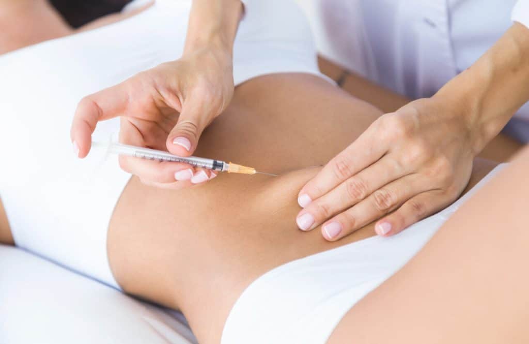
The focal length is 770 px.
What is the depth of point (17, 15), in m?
0.676
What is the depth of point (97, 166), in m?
0.532
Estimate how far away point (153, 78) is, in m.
0.501
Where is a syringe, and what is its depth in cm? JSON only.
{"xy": [176, 158], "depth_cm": 47.3}
